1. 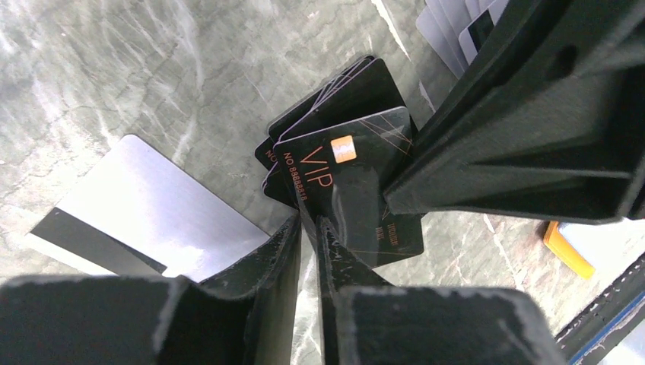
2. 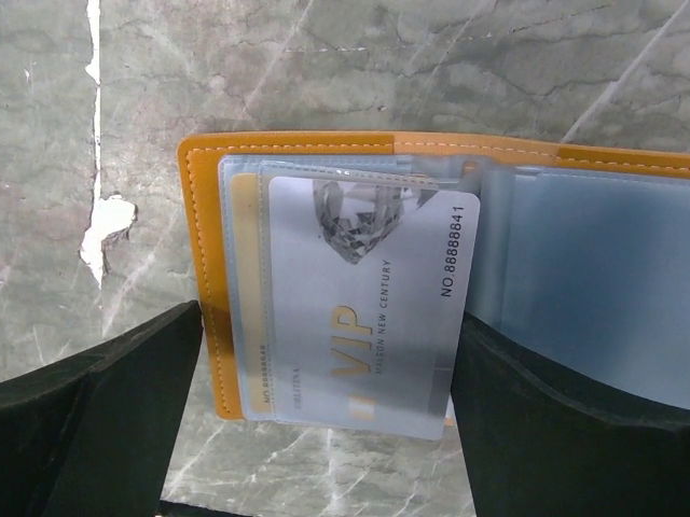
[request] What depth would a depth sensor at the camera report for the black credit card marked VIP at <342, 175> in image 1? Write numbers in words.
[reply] fourteen centimetres
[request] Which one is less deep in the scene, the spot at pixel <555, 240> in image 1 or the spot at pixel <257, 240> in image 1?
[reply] the spot at pixel <257, 240> in image 1
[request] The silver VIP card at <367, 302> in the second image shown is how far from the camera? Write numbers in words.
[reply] thirteen centimetres
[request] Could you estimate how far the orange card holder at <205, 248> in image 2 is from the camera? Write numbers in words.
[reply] fourteen centimetres
